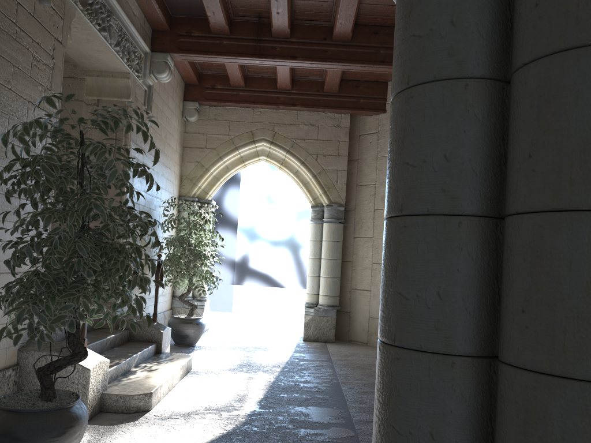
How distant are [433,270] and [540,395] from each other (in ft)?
0.81

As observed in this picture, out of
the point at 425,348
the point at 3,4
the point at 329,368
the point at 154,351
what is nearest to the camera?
the point at 425,348

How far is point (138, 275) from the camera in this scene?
7.18 ft

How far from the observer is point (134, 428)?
2818 millimetres

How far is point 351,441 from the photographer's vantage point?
2824mm

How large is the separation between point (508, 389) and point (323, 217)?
19.4 feet

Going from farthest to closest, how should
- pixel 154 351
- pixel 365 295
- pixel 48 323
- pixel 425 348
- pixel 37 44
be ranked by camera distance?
pixel 365 295 > pixel 154 351 > pixel 37 44 > pixel 48 323 > pixel 425 348

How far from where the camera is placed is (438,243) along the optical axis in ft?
2.82

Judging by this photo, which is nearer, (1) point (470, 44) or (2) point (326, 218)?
(1) point (470, 44)

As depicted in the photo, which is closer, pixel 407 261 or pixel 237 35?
pixel 407 261

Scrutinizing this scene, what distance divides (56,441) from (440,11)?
2052 mm

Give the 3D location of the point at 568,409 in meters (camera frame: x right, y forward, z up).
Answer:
(0.37, 0.70, -0.22)

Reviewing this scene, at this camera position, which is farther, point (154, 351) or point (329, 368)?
point (329, 368)

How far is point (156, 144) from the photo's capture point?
5.36 metres

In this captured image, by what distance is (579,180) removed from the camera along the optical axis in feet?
2.33

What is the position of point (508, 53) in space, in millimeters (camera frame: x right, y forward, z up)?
(362, 868, 325)

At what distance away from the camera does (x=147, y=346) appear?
4.25m

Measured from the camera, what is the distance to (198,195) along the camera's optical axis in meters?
6.69

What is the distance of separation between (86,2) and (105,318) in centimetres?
241

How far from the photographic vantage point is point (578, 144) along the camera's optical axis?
712 millimetres

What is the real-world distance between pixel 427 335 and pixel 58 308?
5.86 feet

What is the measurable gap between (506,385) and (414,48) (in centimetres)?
59

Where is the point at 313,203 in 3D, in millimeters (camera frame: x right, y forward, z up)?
(232, 6740, 546)
